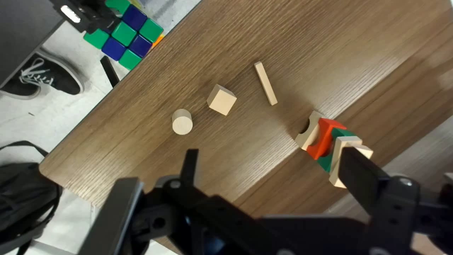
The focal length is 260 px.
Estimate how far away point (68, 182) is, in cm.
41.0
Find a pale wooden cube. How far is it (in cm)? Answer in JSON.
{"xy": [222, 100], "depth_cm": 36.8}
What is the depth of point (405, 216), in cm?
8.4
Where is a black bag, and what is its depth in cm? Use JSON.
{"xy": [21, 195], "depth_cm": 96.4}
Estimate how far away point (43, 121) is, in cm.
106.7
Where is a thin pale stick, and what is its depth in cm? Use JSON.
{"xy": [266, 84], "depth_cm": 38.8}
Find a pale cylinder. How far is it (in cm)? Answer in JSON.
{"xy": [182, 122], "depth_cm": 36.8}
